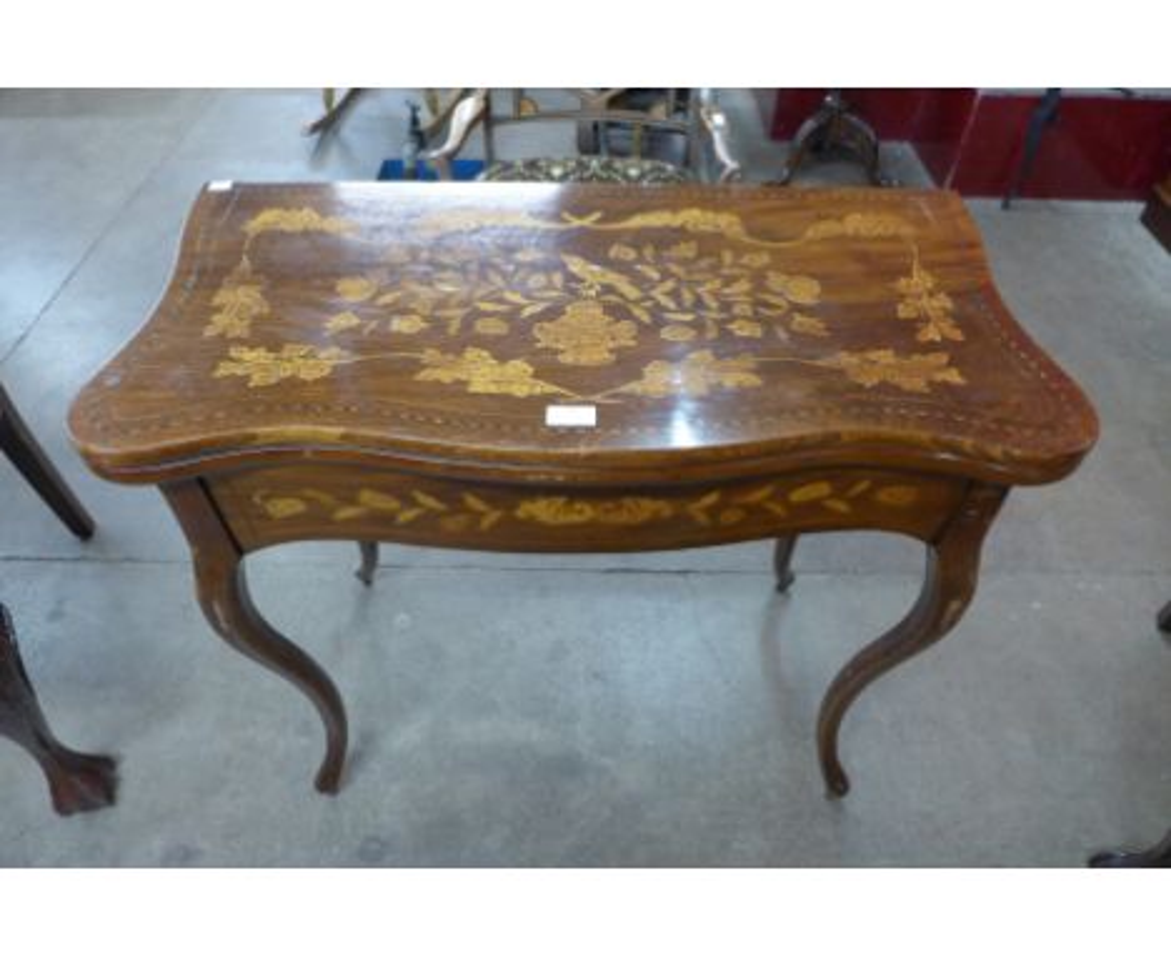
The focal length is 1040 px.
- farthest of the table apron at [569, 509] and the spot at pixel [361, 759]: The spot at pixel [361, 759]
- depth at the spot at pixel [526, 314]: 964 mm
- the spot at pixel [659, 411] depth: 864 mm
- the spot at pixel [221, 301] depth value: 961 mm
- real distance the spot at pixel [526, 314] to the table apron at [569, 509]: 199 mm
